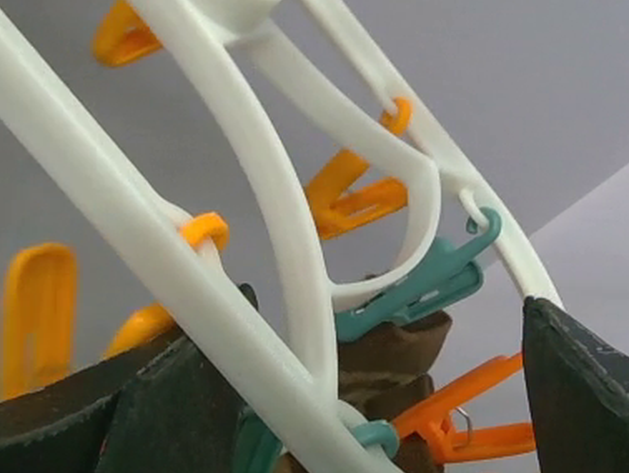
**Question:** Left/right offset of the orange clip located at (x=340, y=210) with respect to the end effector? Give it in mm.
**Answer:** left: 19 millimeters

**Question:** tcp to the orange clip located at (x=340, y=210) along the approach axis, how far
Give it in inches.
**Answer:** 2.3 inches

